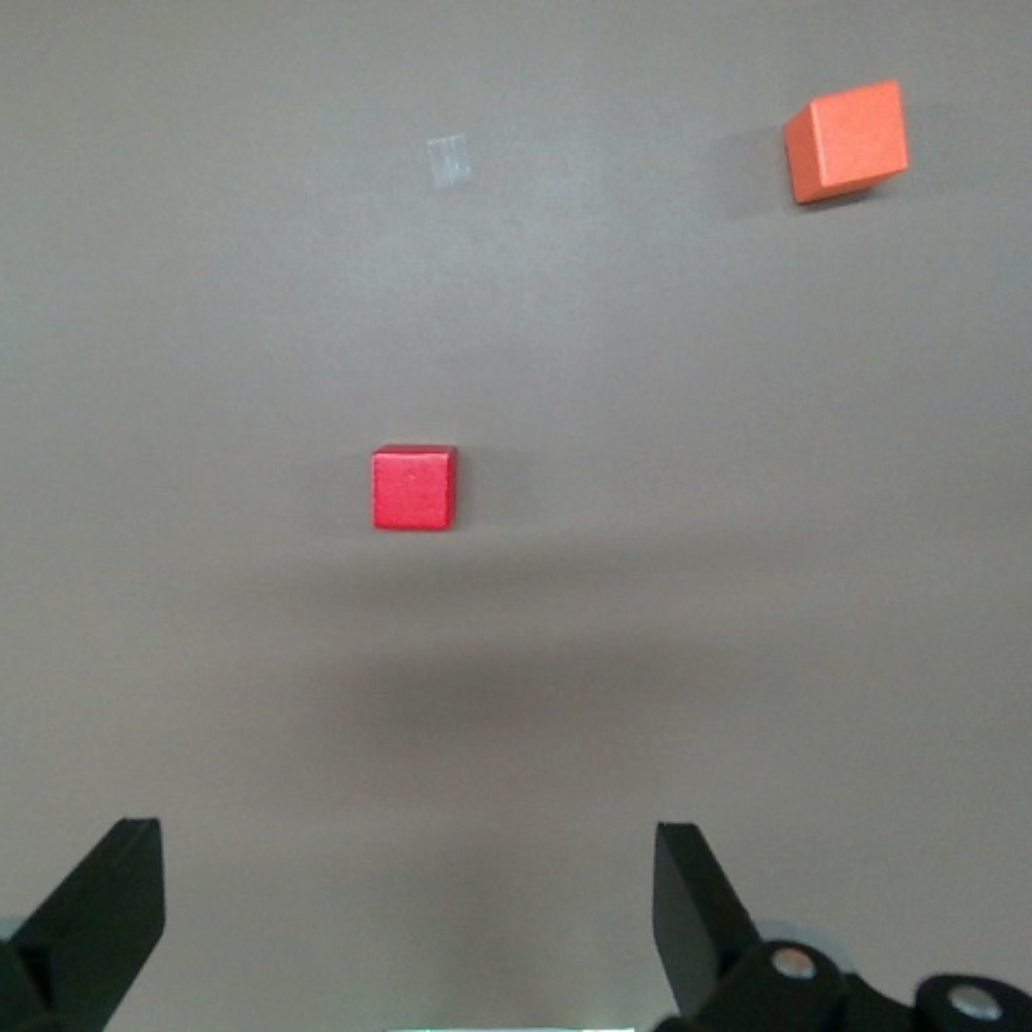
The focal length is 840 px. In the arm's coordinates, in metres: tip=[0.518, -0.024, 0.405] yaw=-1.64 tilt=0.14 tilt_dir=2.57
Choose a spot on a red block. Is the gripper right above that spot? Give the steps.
Red block: at (411, 474)
Going straight down, the gripper lands at: (491, 487)
Offset right in the image ≈ -0.047 m
Offset up in the image ≈ 0.017 m
Image right, in the arm's axes = (cos(yaw), sin(yaw)) = (cos(-1.64), sin(-1.64)) = (-0.069, -0.998)
Image up, in the arm's axes = (-sin(yaw), cos(yaw)) = (0.998, -0.069)
Move = offset right * image right + offset up * image up = -0.047 * (-0.069, -0.998) + 0.017 * (0.998, -0.069) = (0.020, 0.046) m
Goal = tip + move = (0.518, -0.024) + (0.020, 0.046) = (0.538, 0.022) m
Distance to move = sqrt(0.020^2 + 0.046^2) = 0.050 m
Lined up (within 0.02 m)? 0.050 >= 0.02, so no
